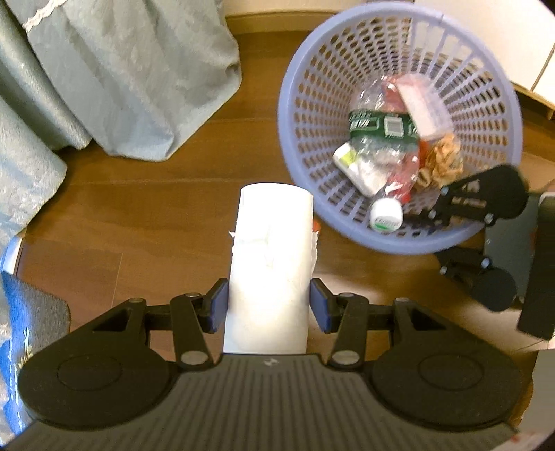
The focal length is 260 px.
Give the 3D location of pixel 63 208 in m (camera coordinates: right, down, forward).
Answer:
(-0.544, -0.058, 0.476)

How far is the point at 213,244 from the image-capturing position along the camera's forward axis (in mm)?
382

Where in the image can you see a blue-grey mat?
(32, 312)

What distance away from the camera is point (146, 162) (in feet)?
1.523

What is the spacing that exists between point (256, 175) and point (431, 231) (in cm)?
28.7

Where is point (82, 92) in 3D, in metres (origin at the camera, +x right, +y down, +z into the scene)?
(-0.330, -0.233, 0.287)

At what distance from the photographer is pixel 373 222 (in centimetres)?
23.5

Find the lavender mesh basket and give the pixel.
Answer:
[287,114]

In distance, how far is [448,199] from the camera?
191 millimetres

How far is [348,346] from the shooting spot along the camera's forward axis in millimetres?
69

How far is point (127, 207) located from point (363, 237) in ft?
1.394

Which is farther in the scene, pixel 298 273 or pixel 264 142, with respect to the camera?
pixel 264 142

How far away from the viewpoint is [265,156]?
1.410 ft

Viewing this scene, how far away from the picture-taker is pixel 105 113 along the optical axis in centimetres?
34.0

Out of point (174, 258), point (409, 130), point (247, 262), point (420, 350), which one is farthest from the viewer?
point (174, 258)

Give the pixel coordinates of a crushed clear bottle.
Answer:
[377,128]

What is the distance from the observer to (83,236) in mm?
430

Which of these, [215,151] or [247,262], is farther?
[215,151]

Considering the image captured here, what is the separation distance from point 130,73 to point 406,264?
0.510 meters

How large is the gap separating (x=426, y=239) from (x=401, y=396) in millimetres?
192

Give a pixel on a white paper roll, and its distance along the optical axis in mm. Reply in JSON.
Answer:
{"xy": [273, 236], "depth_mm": 131}
